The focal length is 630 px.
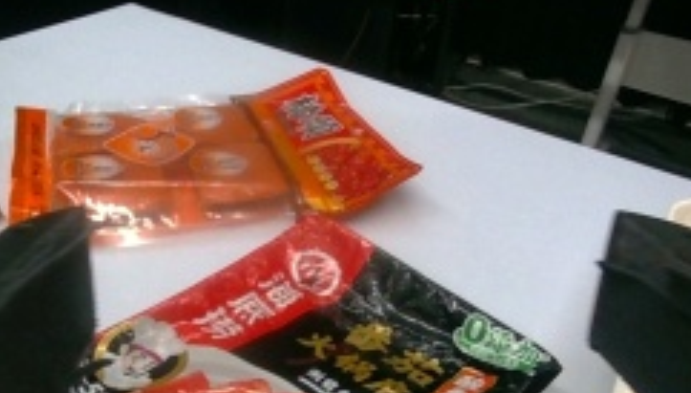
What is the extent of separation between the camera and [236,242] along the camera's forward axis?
370 mm

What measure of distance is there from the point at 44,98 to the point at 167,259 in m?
0.24

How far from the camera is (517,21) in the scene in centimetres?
226.1

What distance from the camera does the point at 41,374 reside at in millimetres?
72

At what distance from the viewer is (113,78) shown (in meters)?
0.55

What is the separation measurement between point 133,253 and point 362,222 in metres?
0.14

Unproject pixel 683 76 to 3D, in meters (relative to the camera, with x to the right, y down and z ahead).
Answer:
(0.830, -0.297, 1.643)

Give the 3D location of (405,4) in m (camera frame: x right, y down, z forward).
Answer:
(0.166, -0.549, 1.829)

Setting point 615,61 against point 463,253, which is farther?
point 615,61

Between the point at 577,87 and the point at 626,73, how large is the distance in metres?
0.56

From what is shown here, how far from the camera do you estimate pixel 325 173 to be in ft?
1.41

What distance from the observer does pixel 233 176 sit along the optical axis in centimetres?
39.4

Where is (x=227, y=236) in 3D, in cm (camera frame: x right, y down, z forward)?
(-7.2, 2.4, 37.2)

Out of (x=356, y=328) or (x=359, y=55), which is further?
(x=359, y=55)

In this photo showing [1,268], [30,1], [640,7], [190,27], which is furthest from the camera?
[640,7]

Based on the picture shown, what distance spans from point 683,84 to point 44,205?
1.68 meters

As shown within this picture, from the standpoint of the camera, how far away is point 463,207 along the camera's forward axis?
42.9 cm

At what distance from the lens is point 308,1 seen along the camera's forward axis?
5.444ft

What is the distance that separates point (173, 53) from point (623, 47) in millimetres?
1375

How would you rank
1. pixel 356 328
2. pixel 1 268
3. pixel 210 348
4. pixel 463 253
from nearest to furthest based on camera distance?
pixel 1 268, pixel 210 348, pixel 356 328, pixel 463 253

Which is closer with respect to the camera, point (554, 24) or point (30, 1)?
point (30, 1)

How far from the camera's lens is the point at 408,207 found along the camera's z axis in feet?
1.39

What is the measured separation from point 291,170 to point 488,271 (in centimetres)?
14.0
